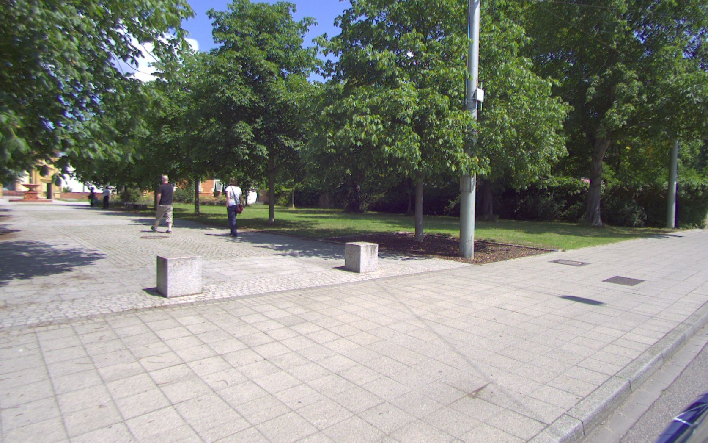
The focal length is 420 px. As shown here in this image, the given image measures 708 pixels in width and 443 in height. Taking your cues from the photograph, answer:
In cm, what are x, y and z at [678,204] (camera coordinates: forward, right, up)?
(2204, 1694, 87)

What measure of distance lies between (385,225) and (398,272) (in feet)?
34.6

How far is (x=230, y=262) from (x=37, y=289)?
3.21 meters

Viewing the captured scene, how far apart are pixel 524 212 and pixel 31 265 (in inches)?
1110

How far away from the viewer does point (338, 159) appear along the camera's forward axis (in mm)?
11422

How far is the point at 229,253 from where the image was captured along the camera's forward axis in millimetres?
9423

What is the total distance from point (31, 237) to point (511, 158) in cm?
1328

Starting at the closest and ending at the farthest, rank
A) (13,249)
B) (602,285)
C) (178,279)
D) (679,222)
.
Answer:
(178,279), (602,285), (13,249), (679,222)

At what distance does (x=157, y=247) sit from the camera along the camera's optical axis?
33.2 feet

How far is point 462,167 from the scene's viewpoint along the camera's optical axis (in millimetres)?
8875

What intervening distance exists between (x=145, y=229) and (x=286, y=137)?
6330 mm

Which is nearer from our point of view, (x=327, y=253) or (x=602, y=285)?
(x=602, y=285)

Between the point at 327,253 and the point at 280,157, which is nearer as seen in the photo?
the point at 327,253

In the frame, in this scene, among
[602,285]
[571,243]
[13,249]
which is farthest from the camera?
[571,243]

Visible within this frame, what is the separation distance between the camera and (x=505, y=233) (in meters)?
15.4

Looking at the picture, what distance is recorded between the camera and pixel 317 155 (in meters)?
12.0

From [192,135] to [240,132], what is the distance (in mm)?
4288

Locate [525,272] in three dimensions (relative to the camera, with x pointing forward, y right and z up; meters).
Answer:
(8.24, 3.35, -0.95)

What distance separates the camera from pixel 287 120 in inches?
652

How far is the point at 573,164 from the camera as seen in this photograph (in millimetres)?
33416

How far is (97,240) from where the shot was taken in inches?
439

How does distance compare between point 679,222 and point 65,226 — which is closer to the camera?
point 65,226

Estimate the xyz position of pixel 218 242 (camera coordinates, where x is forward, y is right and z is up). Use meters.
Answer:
(11.34, -3.66, -0.54)
